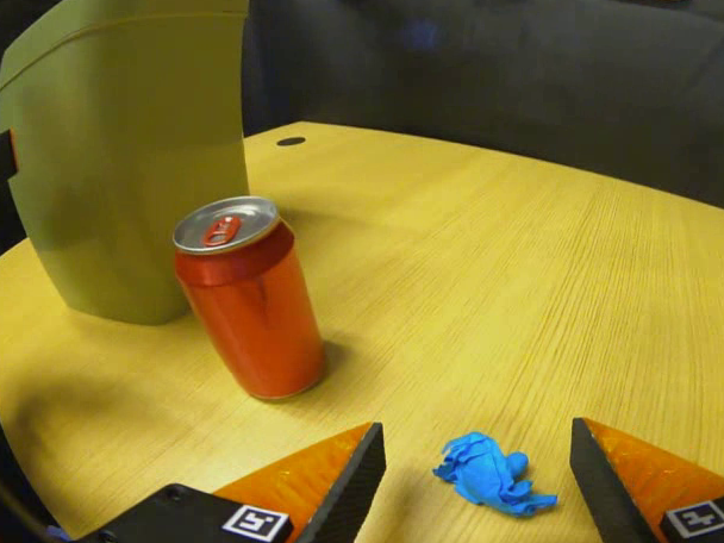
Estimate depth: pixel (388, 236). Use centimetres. Close to 39.1 centimetres.
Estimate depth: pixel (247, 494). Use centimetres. Close to 9.4 centimetres.
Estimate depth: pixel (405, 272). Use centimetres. Close to 33.4 centimetres.
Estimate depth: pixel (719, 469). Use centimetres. Close to 11.2 centimetres.
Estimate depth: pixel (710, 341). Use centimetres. Close to 19.3 centimetres.
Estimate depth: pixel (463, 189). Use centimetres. Close to 46.8 centimetres.
